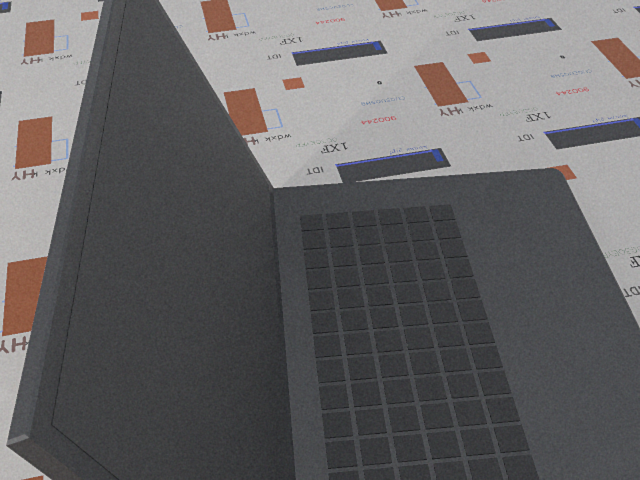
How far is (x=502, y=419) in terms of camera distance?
455 mm

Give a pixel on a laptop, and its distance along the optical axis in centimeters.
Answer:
(308, 308), 51.9 centimeters

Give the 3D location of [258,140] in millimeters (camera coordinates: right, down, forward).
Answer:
(-51, -83, 672)

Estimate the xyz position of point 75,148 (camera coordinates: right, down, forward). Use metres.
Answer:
(-0.101, -0.038, 0.333)

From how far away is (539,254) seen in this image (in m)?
0.551

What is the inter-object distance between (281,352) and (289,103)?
0.295 meters

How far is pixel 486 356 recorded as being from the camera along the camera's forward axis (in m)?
0.487

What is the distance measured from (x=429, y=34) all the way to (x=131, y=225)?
52.6cm

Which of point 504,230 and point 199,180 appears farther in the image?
point 504,230

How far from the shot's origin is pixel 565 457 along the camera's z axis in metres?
0.438

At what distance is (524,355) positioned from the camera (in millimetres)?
489

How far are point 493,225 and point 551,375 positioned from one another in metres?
0.133

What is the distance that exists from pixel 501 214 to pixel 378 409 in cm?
19.4

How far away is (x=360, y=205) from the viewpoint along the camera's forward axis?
592 millimetres

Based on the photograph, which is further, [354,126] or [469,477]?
[354,126]

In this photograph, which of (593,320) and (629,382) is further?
(593,320)

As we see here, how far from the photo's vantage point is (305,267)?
1.792 ft

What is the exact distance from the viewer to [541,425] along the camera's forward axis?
0.452m
